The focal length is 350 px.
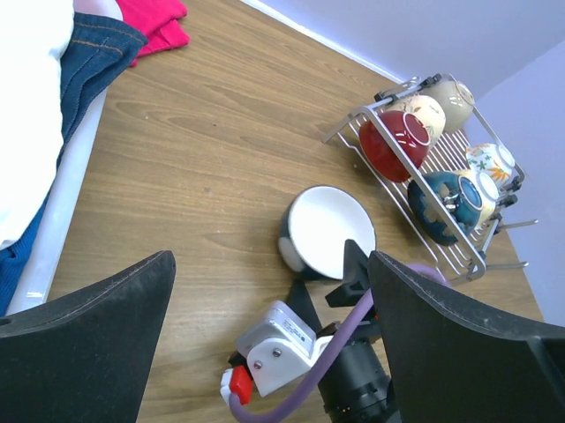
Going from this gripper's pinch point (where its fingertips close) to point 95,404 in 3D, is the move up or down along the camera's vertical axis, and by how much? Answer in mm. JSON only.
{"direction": "down", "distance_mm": 31}

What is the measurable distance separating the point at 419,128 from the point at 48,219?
48.2 centimetres

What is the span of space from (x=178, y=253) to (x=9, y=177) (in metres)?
0.177

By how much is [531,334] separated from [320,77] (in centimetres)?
63.6

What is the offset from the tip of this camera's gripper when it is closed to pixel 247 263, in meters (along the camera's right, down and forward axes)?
(-0.035, 0.034, 0.233)

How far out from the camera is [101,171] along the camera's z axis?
33.6 cm

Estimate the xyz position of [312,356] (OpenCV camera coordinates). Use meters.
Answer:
(0.019, 0.095, 0.234)

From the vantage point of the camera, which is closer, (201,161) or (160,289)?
(160,289)

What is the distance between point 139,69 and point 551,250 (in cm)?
88.5

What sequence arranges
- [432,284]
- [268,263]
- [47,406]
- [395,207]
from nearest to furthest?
[47,406], [432,284], [268,263], [395,207]

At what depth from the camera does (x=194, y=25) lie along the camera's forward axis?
0.504 m

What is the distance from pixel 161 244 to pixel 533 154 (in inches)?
34.92

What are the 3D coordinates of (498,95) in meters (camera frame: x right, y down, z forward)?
(0.570, -0.321, 0.912)

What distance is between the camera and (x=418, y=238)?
58.5 centimetres

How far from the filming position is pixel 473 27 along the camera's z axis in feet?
2.449

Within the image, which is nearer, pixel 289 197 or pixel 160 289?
pixel 160 289

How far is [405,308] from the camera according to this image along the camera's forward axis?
4.11 inches

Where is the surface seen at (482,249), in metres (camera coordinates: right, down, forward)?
(0.318, 0.055, 0.551)

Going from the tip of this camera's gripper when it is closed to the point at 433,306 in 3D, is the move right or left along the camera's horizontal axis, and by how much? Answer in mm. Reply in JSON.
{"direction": "right", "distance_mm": 44}

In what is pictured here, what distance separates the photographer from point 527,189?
82.3 cm

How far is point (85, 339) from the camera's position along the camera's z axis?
84 mm

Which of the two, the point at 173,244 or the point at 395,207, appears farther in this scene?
the point at 395,207

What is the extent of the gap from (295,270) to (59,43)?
0.293 m

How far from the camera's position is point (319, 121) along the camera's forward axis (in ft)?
1.881

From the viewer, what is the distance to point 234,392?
0.757 feet

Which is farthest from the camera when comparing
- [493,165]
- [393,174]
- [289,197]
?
[493,165]

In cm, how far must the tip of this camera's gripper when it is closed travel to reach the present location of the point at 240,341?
10.9
